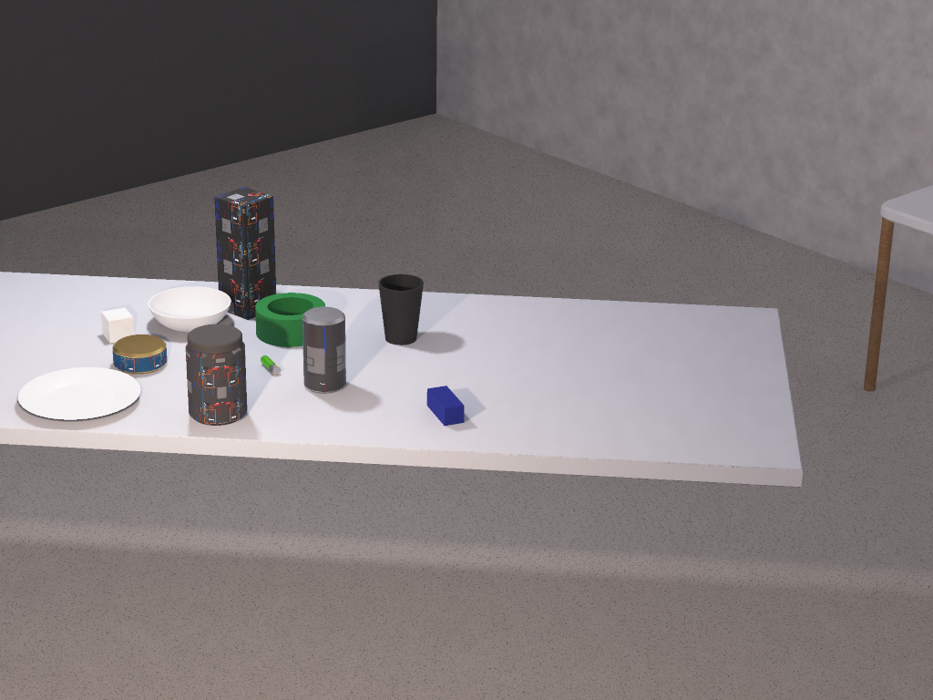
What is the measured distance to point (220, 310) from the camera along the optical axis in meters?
3.226

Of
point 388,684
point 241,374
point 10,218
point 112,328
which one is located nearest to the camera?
point 241,374

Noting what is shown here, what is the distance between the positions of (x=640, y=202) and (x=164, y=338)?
2.742 metres

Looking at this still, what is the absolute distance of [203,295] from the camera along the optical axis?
3252 mm

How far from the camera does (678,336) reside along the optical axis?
3194mm

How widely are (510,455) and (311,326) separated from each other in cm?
38.0

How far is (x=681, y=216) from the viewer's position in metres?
5.571

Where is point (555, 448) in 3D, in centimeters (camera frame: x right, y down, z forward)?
(13.1, 14.5, 281.8)

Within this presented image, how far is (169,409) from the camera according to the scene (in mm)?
2918

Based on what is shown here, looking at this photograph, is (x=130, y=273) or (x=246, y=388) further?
(x=130, y=273)

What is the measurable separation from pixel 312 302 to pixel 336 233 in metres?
2.237

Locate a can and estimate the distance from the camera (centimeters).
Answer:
(324, 350), 294.2 centimeters

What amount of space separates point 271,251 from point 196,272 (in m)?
1.937

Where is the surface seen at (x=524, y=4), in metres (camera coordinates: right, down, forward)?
(0.180, -1.078, 5.970)

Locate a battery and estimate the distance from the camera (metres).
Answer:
[271,365], 3.038 metres

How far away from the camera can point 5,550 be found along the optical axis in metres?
3.793

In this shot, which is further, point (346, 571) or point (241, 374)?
point (346, 571)

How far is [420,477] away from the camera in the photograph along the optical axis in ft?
13.431

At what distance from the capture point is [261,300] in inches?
125.50
